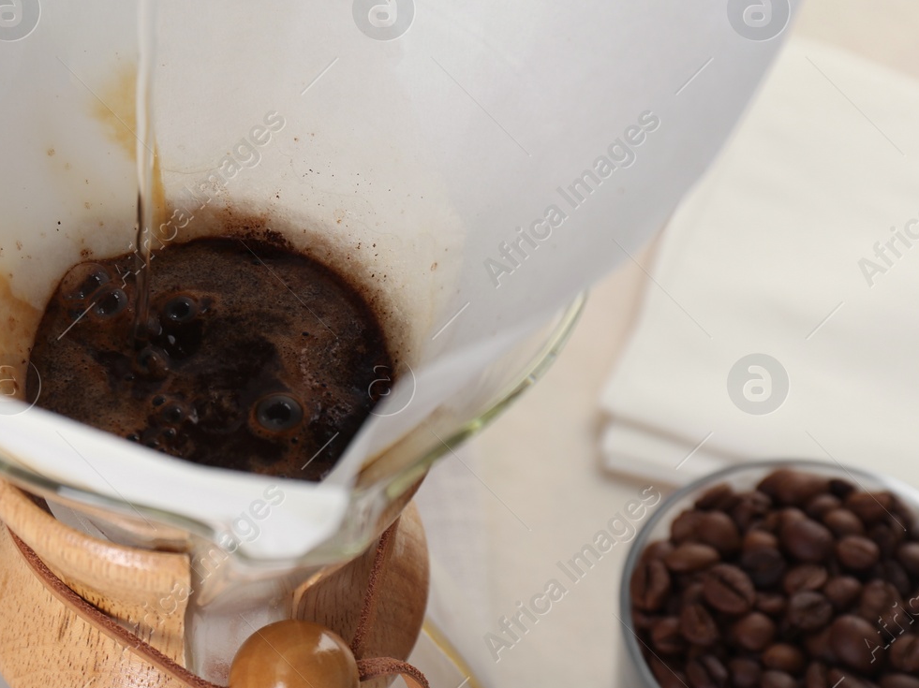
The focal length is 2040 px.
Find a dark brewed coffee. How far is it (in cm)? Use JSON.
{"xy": [216, 355], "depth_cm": 36.7}
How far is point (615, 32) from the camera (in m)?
0.33
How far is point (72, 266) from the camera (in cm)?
37.8
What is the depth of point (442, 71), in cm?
35.2
